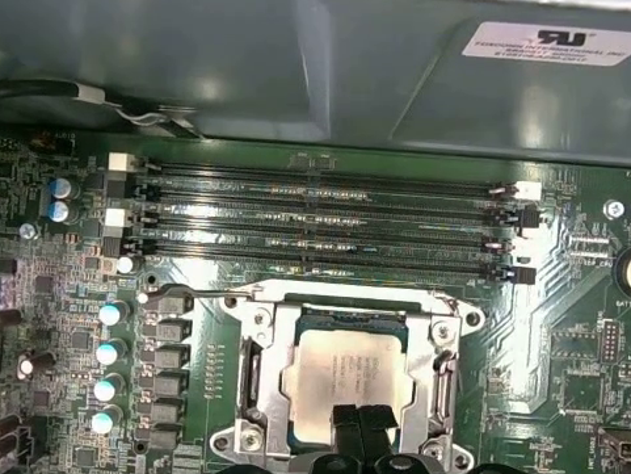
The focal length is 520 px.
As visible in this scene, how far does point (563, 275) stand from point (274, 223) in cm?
11.4

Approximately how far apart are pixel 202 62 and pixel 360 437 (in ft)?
0.342

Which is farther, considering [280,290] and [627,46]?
[280,290]

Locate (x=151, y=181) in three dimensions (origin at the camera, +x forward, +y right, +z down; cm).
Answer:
(19.9, -6.2, -2.1)

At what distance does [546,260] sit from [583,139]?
0.172 ft

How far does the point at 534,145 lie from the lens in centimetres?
18.0

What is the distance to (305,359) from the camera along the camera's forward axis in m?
0.196

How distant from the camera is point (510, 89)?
0.397ft

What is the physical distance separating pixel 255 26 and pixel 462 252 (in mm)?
128

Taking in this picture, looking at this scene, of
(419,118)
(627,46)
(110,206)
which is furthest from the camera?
(110,206)

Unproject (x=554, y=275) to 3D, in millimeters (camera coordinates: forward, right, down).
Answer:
(201, 93, 15)

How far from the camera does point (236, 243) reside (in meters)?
0.203

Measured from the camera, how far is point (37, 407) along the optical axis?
20.7 centimetres

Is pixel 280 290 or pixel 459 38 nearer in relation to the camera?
pixel 459 38

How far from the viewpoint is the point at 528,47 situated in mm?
95

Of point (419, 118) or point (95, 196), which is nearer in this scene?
point (419, 118)

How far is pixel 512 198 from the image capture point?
7.45 inches

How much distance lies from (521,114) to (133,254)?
141mm

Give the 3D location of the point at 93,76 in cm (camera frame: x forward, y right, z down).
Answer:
(14.9, -6.4, -4.6)

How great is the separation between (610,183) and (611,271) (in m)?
0.034

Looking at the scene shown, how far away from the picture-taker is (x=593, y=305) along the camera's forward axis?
200mm

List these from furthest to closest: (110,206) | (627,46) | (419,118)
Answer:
(110,206) → (419,118) → (627,46)

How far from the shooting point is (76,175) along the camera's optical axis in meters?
0.206
